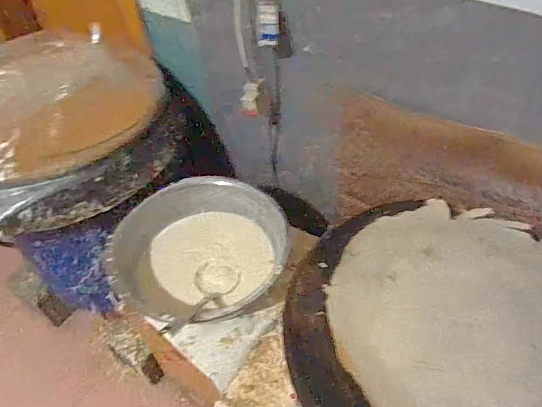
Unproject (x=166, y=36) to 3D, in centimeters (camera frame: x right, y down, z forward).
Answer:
(-28.3, -45.9, 122.6)

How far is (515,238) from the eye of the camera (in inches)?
28.45

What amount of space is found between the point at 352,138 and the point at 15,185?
0.795m

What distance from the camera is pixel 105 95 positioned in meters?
1.096

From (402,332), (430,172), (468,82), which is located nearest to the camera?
(402,332)

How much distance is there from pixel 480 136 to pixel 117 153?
2.842ft

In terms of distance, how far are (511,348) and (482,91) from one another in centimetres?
49.2

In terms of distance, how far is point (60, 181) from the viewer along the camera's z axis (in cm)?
101.6

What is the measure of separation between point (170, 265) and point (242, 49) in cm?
55.4

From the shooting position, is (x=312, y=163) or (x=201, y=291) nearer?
(x=201, y=291)

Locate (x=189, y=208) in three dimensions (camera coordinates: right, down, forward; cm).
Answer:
(-21.9, 1.8, 115.5)

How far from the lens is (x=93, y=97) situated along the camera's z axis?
3.536ft

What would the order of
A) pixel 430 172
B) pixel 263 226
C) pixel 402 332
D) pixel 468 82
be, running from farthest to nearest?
pixel 263 226 → pixel 430 172 → pixel 468 82 → pixel 402 332

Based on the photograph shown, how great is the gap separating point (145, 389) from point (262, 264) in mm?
708

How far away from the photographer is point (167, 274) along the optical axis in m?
1.048

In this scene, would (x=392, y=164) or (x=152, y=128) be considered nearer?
(x=392, y=164)

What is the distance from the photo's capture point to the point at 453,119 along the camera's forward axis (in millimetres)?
874

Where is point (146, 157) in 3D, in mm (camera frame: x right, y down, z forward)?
(-322, -115, 1135)

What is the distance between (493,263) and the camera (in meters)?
0.694

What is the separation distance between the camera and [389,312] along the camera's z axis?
2.125 feet

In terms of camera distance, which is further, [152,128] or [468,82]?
[152,128]

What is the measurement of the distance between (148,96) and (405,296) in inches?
33.67

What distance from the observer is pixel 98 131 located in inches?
42.36
